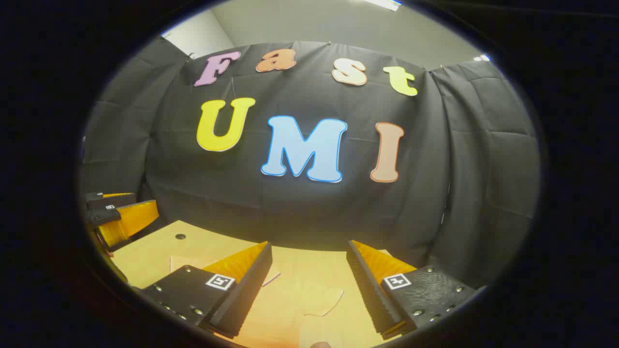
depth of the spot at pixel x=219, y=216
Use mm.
Estimated at 633 mm.

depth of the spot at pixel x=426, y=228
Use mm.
Estimated at 586 mm.

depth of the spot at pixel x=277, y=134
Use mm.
Estimated at 639 mm.

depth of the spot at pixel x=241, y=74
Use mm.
Estimated at 638 mm.

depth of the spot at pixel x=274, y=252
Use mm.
Estimated at 559 mm.

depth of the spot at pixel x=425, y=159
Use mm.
Estimated at 611 mm.

